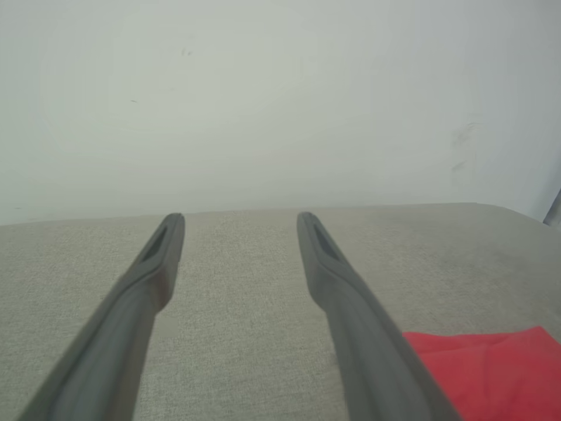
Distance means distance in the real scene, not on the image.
The distance separating the spot at (489, 270) and the spot at (430, 354) is roughly 0.214 m.
The distance separating the spot at (335, 213) and the spot at (314, 58) is roughly 0.334 m.
The distance separating the spot at (134, 95) and the spot at (202, 270) is roughly 0.403 m.
The distance from the camera to the spot at (202, 270) is 0.332 m.
